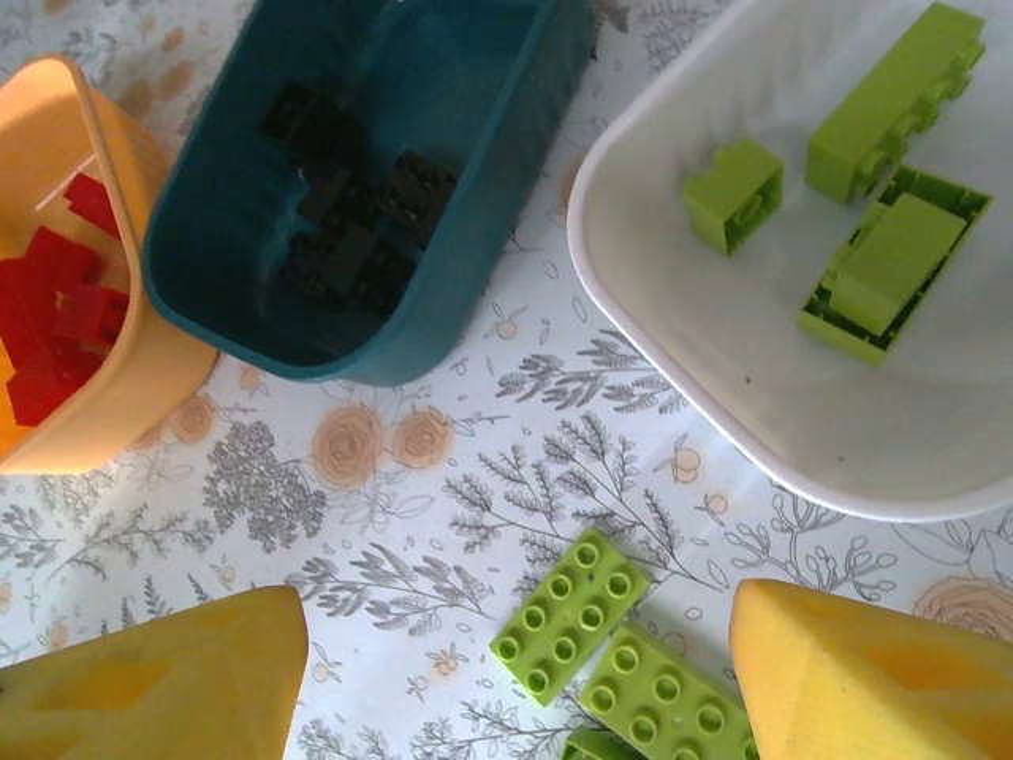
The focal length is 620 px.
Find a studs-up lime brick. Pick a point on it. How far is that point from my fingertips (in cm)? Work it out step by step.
Where the fingertips would meet: pixel (519, 615), depth ≈ 9.3 cm
Studs-up lime brick: pixel (592, 586), depth ≈ 23.5 cm
Forward = object depth - fingertip depth = 23.5 - 9.3 = 14.2 cm
Right of the fingertips ≈ 3.0 cm
Down from the fingertips ≈ 4.3 cm
Distance = √(forward² + right² + down²) = √(14.2² + 3.0² + 4.3²) = 15.1 cm
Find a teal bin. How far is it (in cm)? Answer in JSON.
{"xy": [466, 83], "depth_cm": 32.5}
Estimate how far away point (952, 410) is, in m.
0.212
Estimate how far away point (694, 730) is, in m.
0.204
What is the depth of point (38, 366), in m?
0.348
